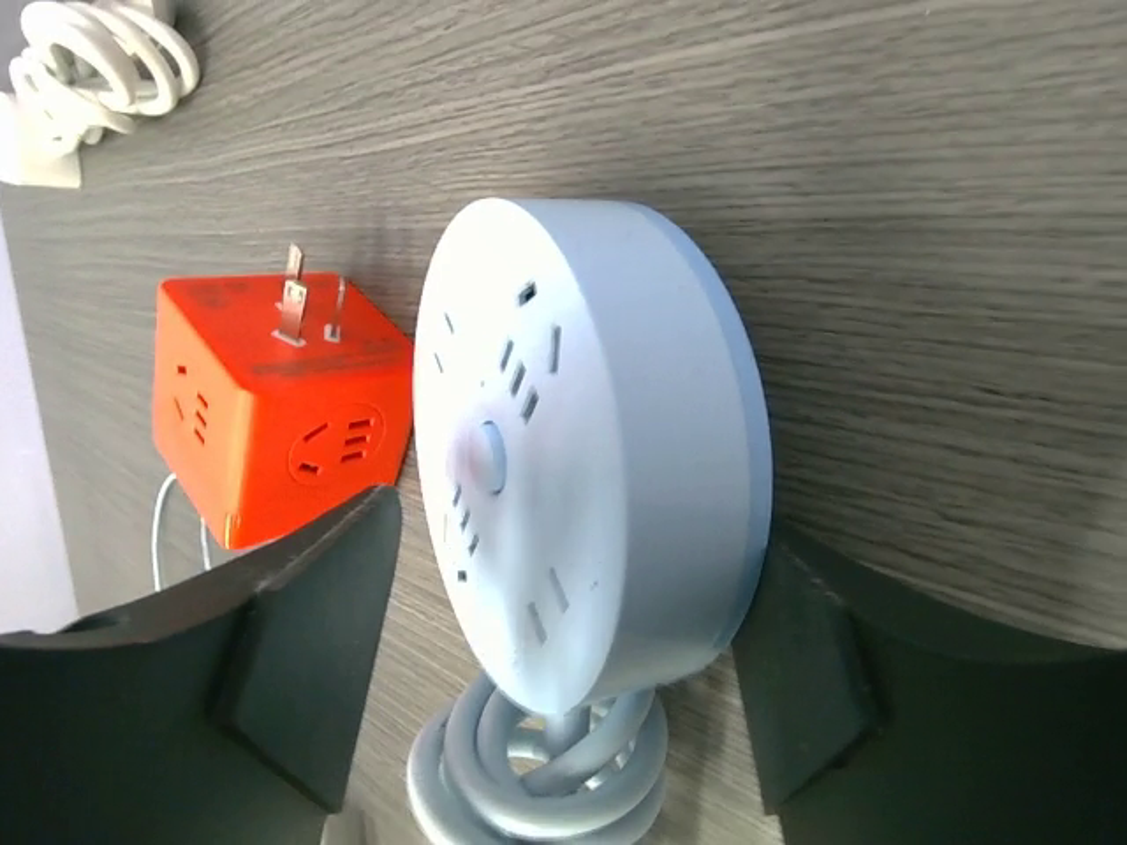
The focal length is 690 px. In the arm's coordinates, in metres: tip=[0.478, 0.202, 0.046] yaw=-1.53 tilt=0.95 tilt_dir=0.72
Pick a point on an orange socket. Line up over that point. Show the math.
Orange socket: at (275, 426)
Going straight down, the gripper lands at: (553, 504)
Gap right in the picture ~ -0.078 m
Gap up in the picture ~ 0.009 m
Picture right, in the arm's axes = (cos(yaw), sin(yaw)) = (cos(-1.53), sin(-1.53)) = (0.041, -0.999)
Picture up, in the arm's axes = (-sin(yaw), cos(yaw)) = (0.999, 0.041)
Move = gap right * picture right + gap up * picture up = -0.078 * (0.041, -0.999) + 0.009 * (0.999, 0.041) = (0.006, 0.078) m
New position = tip + move = (0.478, 0.202) + (0.006, 0.078) = (0.484, 0.280) m
Length of the move = sqrt(0.006**2 + 0.078**2) = 0.078 m
Already lined up (within 0.02 m)? 0.078 >= 0.02, so no
